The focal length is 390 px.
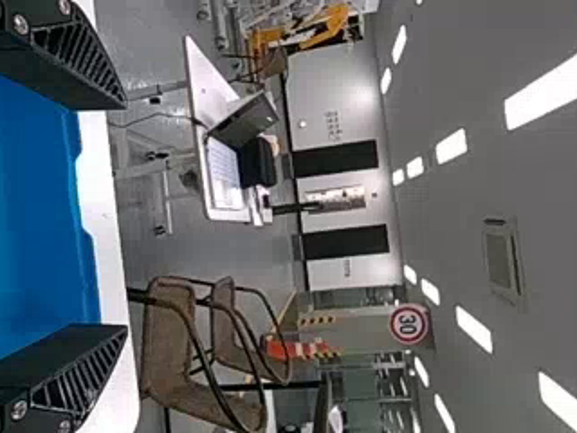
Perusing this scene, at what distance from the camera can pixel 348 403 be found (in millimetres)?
9591

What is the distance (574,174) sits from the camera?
2.81m

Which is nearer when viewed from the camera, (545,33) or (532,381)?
(545,33)

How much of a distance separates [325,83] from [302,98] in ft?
1.78

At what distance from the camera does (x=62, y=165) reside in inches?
15.27

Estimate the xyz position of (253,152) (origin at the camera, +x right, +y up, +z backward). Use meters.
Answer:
(-0.146, 0.260, -1.588)

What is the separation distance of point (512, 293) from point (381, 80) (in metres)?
5.29

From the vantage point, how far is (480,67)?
13.444 feet

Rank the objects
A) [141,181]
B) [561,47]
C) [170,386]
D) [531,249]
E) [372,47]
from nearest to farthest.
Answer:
[170,386] → [141,181] → [561,47] → [531,249] → [372,47]

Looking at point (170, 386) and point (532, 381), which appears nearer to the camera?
point (170, 386)

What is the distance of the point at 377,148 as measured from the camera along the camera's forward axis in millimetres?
8007

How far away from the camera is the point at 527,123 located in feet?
10.91

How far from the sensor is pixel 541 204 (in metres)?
3.27

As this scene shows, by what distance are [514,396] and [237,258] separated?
129.26 inches

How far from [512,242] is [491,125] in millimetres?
1189

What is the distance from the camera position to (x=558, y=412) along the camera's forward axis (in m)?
3.30

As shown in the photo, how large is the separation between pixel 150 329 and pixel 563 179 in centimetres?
303.3

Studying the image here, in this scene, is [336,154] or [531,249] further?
[336,154]

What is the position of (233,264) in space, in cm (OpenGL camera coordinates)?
(-59.8, -51.4, -419.7)

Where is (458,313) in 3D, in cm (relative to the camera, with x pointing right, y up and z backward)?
(242.6, -138.2, -571.2)

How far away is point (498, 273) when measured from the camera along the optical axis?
13.752 feet

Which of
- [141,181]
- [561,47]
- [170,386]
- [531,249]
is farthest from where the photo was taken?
[531,249]

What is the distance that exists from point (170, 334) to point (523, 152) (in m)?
3.33
